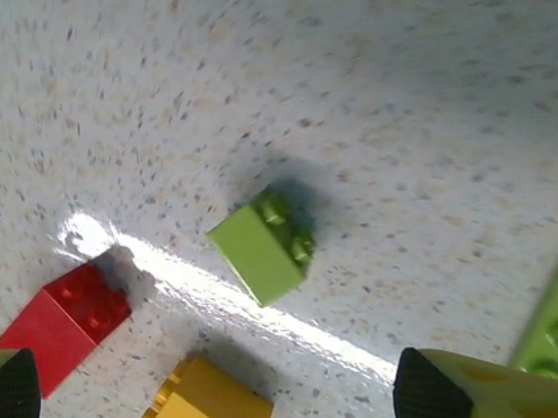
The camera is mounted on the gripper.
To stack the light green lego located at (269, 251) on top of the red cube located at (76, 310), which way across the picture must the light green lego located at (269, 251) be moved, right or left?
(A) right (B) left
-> (B)
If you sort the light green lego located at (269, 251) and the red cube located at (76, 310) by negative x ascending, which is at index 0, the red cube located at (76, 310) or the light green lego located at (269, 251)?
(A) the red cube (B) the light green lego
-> (B)
